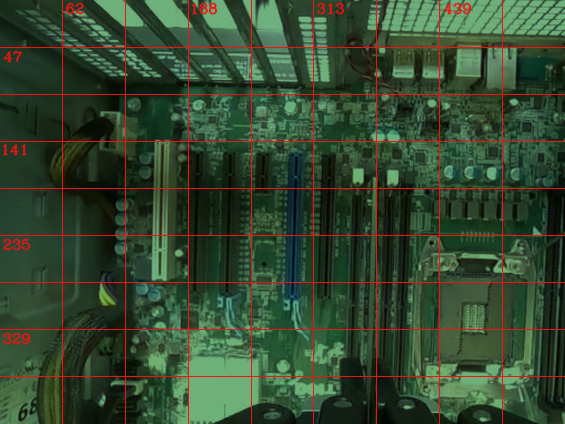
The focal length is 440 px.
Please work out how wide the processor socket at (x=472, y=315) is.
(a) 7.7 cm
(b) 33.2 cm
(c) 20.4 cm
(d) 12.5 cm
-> a
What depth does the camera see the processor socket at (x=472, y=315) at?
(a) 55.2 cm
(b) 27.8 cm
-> b
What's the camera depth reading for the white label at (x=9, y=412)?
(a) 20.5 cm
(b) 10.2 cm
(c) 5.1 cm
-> a
